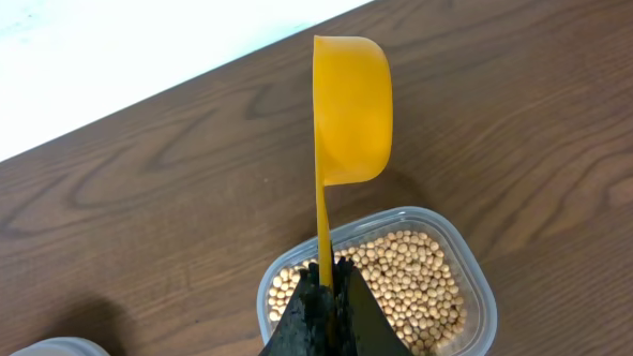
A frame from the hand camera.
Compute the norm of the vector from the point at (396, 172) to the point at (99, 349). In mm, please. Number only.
331

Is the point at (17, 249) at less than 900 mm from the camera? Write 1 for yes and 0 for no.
1

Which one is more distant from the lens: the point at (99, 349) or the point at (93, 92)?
point at (93, 92)

